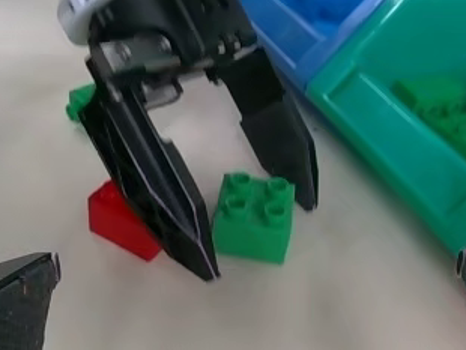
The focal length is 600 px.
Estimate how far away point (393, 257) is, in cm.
25.0
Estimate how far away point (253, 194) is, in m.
0.247
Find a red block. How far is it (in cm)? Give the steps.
Pixel: (122, 223)
Endpoints: (92, 193), (140, 257)
Size in pixels = sqrt((140 - 92)^2 + (257 - 193)^2) = 80 px
Physical size: about 3.1 cm
Distance = focal length * physical size / size in pixels = 600 * 3.1 / 80 = 23.2 cm
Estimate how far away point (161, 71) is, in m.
0.215
